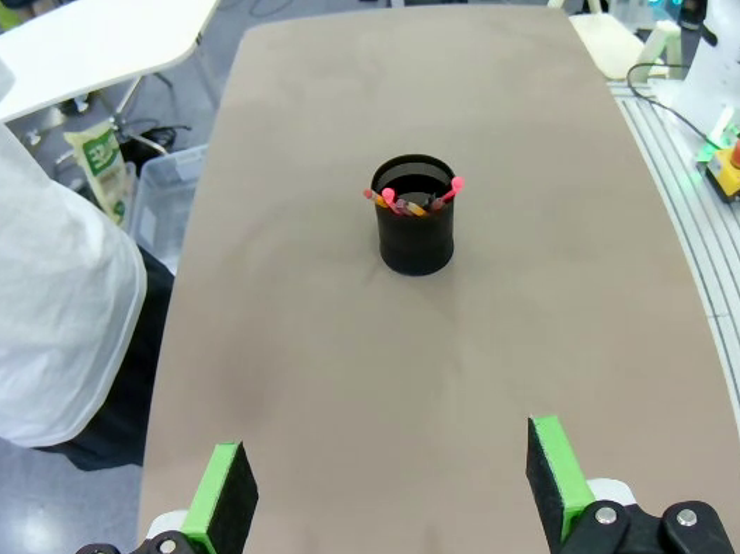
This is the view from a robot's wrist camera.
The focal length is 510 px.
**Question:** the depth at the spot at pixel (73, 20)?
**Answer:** 1.124 m.

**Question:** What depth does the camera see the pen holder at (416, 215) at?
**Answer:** 0.453 m.

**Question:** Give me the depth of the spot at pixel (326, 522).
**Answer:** 0.413 m.

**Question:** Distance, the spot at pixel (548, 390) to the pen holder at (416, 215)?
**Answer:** 0.207 m.

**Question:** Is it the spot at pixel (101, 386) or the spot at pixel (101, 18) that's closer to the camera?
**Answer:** The spot at pixel (101, 386).

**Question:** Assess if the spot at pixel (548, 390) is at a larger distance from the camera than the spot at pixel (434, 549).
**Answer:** Yes.

